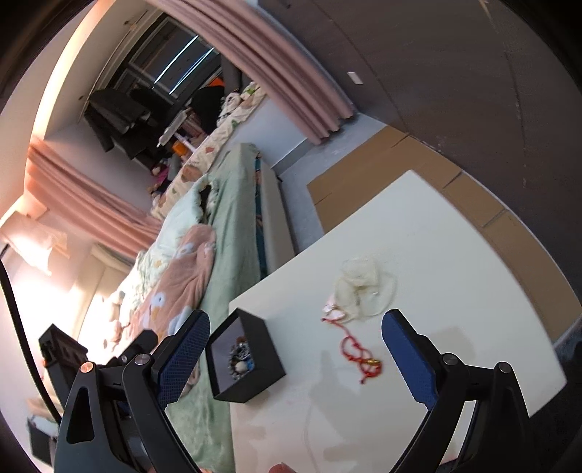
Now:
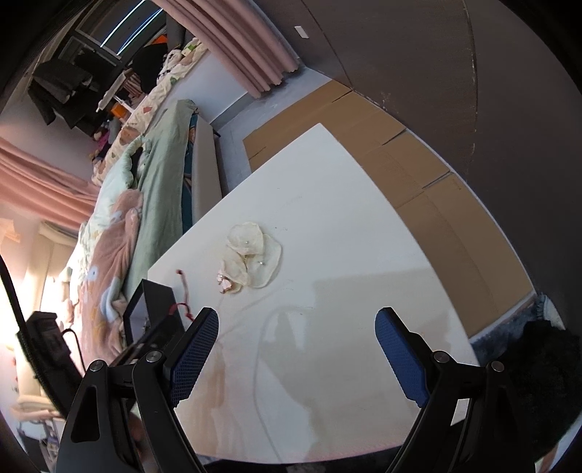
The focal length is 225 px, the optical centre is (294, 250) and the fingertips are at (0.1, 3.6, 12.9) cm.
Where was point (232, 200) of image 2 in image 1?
[337, 237]
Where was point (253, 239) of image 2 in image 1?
[365, 272]
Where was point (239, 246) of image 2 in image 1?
[353, 278]
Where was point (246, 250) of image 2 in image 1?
[362, 281]
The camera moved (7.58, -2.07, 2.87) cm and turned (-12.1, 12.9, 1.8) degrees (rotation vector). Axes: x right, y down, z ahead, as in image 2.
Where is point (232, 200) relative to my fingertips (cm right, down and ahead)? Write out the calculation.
In image 1: (337, 237)
Lens distortion: small
Without the rotation = (337, 237) rotated by (12.1, -12.9, -1.8) degrees = (285, 188)
Shift in x = 285 - 232 = 53 px
Pixels from centre = 285 - 294 = -9 px
Depth = (focal length * move right - pixels from centre * move ahead) / shift = (225 * 7.58 - (-9) * 2.87) / 53 = (1705.5 - (-25.83)) / 53 = 1731.33 / 53 = 32.7 cm
Right of the camera ~ -9.5 cm
Down from the camera ~ -7.7 cm
From the fingertips = (right, down, depth) - fingertips = (-9.5, -7.7, 32.7) - (0.1, 3.6, 12.9) = (-9.6, -11.3, 19.8) cm
Between the fingers? no
